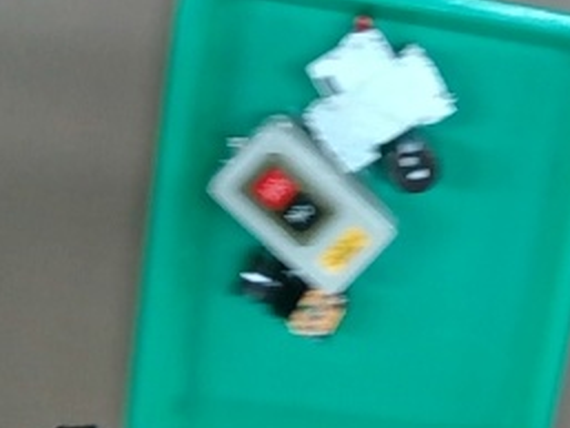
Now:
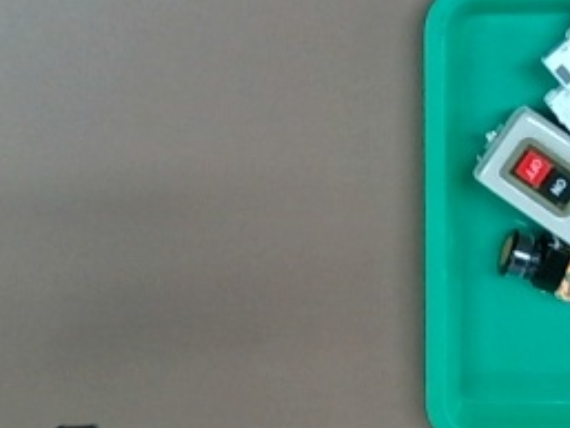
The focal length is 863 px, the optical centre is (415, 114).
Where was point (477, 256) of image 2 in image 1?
[216, 267]
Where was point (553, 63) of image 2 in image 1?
[321, 71]
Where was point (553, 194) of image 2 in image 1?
[290, 220]
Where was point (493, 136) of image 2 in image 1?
[239, 144]
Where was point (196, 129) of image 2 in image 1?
out of view
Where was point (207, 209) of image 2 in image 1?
out of view
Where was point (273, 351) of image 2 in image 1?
out of view
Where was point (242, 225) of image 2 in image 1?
out of view
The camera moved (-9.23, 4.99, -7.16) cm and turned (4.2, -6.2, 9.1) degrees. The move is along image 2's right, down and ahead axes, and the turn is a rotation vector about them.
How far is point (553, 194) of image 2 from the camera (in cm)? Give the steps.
In image 1: (290, 220)
Lens distortion: small
Without the rotation = (290, 220) rotated by (-4.2, 6.2, -9.1) degrees = (406, 295)
Disparity in x = 406 - 553 = -147 px
Pixels from centre = 406 - 415 = -9 px
Depth = (focal length * move right - pixels from centre * move ahead) / disparity = (863 * (-9.23) - (-9) * (-7.16)) / (-147) = (-7965.49 - 64.44) / (-147) = -8029.93 / (-147) = 54.6 cm
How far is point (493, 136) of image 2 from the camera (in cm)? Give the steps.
In image 1: (239, 144)
Lens distortion: small
Without the rotation = (239, 144) rotated by (-4.2, 6.2, -9.1) degrees = (345, 226)
Disparity in x = 345 - 493 = -148 px
Pixels from centre = 345 - 415 = -70 px
Depth = (focal length * move right - pixels from centre * move ahead) / disparity = (863 * (-9.23) - (-70) * (-7.16)) / (-148) = (-7965.49 - 501.2) / (-148) = -8466.69 / (-148) = 57.2 cm
